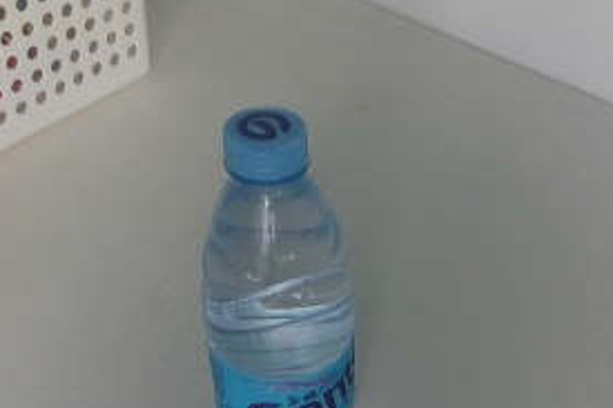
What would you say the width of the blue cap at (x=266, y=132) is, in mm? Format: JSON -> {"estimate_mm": 30}
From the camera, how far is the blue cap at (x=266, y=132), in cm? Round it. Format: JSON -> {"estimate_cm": 37}
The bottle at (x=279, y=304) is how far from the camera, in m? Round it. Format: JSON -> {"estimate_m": 0.40}
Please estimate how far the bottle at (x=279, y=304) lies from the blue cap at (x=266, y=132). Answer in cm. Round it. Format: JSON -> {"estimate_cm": 7}
